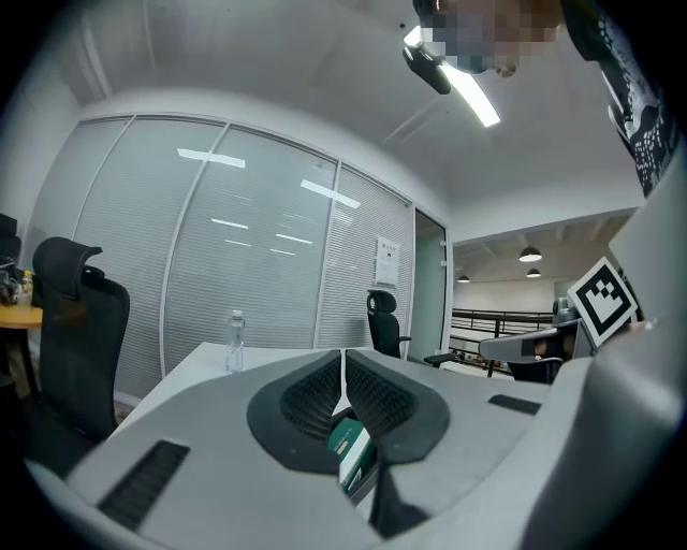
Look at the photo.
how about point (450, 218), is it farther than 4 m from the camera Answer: No
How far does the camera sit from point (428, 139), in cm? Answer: 185.5 cm
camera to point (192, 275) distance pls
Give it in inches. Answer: 32.6 in
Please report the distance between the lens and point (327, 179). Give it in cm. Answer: 136.0 cm
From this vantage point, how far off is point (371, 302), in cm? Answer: 132.4 cm
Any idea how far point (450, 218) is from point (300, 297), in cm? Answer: 275.3 cm
